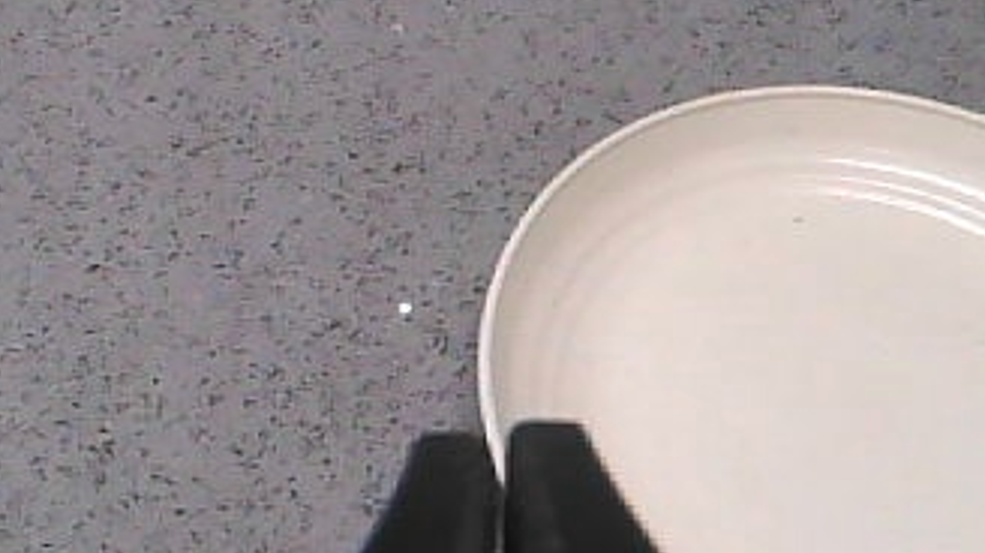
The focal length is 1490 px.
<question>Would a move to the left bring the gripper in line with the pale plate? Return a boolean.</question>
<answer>false</answer>
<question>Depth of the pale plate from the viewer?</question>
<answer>367 millimeters</answer>
